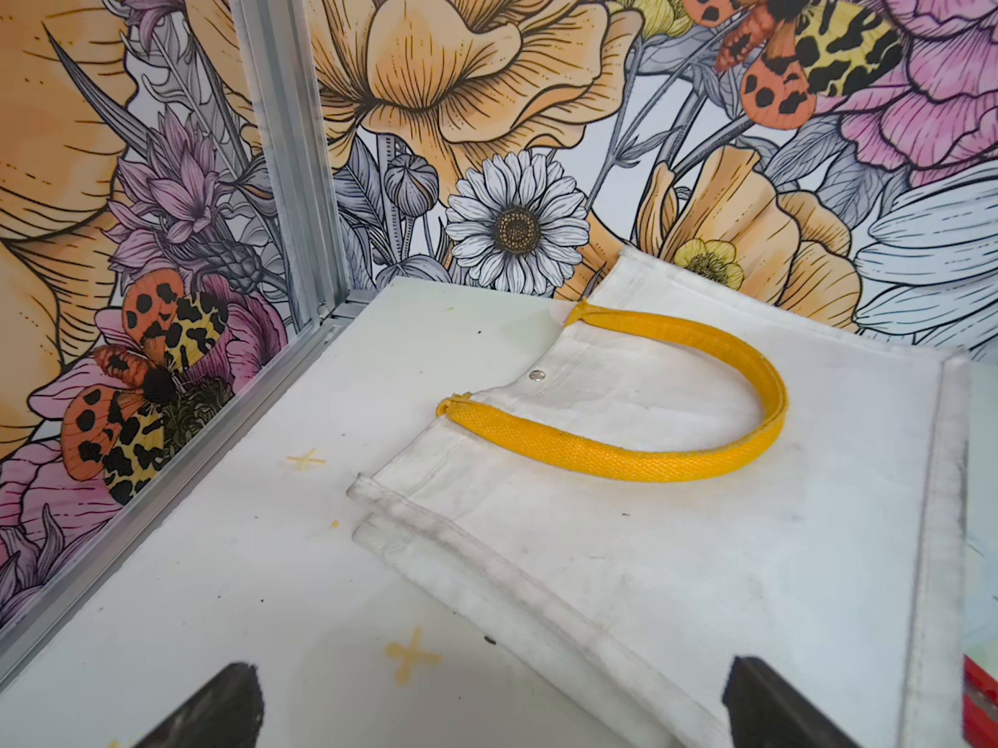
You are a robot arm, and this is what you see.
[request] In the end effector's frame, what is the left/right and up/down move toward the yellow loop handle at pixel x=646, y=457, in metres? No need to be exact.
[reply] 0.07 metres to the right, then 0.03 metres down
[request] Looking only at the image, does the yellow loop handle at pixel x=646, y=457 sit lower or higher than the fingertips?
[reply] higher
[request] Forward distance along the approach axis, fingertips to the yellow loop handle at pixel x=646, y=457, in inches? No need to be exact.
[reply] about 5 inches
